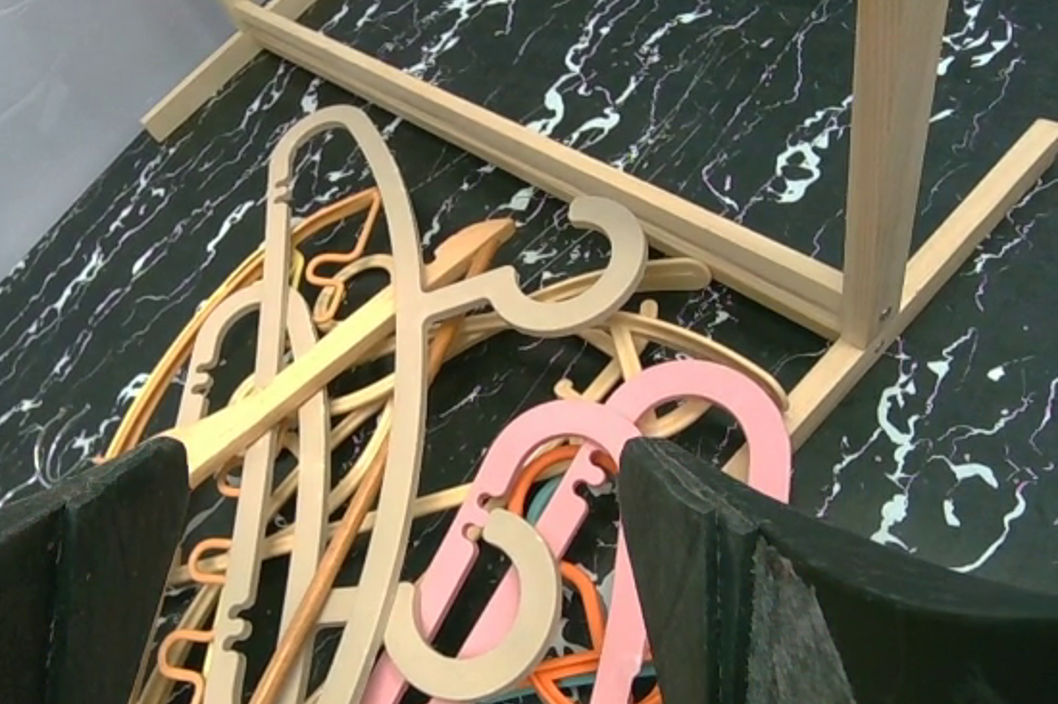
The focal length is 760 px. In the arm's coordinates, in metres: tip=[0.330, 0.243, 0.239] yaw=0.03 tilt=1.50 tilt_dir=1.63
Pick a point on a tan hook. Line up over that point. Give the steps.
Tan hook: at (537, 610)
Going straight down, the gripper lands at: (598, 655)
Offset right in the picture ≈ -0.019 m
Offset up in the picture ≈ 0.016 m
Picture right, in the arm's axes = (cos(yaw), sin(yaw)) = (cos(0.03), sin(0.03)) = (1.000, 0.030)
Picture up, in the arm's axes = (-sin(yaw), cos(yaw)) = (-0.030, 1.000)
Move = offset right × picture right + offset up × picture up = -0.019 × (1.000, 0.030) + 0.016 × (-0.030, 1.000) = (-0.019, 0.015) m
New position = tip + move = (0.330, 0.243) + (-0.019, 0.015) = (0.311, 0.258) m
Distance to move = √((-0.019)² + 0.015²) = 0.024 m
Lined up before moving (within 0.02 m)? 0.024 ≥ 0.02, so no
